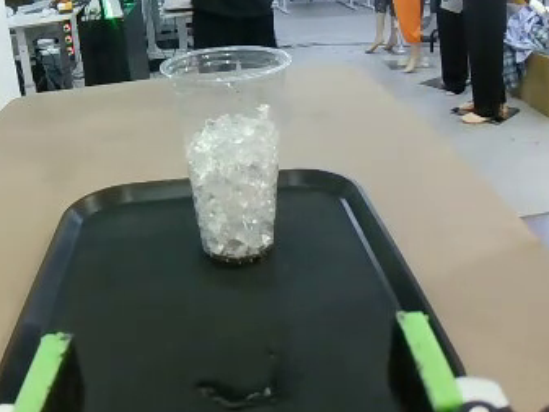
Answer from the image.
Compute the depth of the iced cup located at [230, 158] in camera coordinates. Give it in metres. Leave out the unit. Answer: 0.400
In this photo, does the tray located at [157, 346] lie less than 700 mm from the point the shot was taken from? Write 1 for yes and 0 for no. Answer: 1
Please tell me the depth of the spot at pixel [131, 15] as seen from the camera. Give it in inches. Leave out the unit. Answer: 121.4
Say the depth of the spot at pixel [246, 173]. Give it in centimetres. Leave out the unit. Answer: 40.8
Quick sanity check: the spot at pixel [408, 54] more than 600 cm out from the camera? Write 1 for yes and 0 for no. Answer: 0
